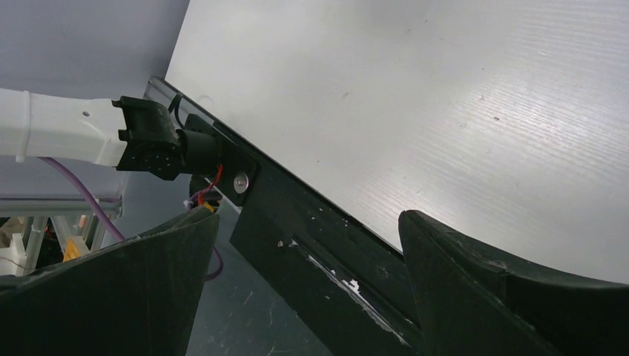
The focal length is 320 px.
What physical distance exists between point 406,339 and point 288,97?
303 millimetres

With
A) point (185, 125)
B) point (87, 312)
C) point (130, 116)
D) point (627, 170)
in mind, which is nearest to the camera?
point (87, 312)

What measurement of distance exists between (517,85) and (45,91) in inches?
27.93

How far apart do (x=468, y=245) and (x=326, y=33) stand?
345 mm

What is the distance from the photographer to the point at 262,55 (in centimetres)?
45.0

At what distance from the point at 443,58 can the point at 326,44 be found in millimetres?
144

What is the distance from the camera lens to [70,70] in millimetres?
561

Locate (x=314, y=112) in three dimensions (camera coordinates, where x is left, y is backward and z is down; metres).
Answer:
(-0.004, -0.384, -0.077)

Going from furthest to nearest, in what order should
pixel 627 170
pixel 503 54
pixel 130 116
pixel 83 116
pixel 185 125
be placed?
pixel 185 125 > pixel 130 116 > pixel 83 116 > pixel 503 54 > pixel 627 170

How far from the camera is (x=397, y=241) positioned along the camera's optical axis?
0.31m

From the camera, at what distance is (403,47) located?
31.9cm

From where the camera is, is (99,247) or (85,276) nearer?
(85,276)

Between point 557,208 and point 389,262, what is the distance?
0.473 ft

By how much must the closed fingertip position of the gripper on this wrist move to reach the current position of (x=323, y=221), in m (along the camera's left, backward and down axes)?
(-0.015, -0.215, 0.033)

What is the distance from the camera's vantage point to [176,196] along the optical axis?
563 mm

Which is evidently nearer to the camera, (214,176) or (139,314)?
(139,314)

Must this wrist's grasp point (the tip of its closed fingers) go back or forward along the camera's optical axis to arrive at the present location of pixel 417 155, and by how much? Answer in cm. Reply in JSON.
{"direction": "forward", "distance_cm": 15.3}

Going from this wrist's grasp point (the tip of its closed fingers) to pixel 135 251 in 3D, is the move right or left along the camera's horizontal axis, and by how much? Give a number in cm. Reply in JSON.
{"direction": "left", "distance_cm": 4.8}

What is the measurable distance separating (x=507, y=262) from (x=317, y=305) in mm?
302

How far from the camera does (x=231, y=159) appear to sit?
18.15 inches

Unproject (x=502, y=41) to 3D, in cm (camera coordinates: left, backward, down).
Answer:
(-15.9, -26.4, -11.2)

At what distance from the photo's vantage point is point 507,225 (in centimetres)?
25.2

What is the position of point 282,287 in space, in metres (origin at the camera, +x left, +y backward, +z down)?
(0.035, -0.391, 0.136)

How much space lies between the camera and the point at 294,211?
391 millimetres

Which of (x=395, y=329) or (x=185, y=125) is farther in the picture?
(x=185, y=125)

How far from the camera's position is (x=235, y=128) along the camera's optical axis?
47.4 centimetres

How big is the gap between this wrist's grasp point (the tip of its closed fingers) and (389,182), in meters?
0.19
